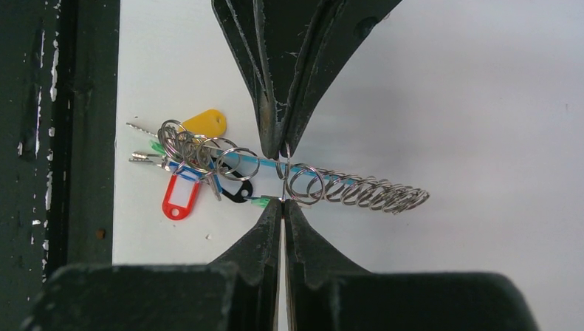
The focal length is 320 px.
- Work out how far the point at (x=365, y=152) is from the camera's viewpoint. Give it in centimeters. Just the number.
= 31.0
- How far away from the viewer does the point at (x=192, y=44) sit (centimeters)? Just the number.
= 27.1
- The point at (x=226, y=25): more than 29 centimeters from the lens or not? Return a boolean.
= False
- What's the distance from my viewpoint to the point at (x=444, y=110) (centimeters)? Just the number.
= 34.9
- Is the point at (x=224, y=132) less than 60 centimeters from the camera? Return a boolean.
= True
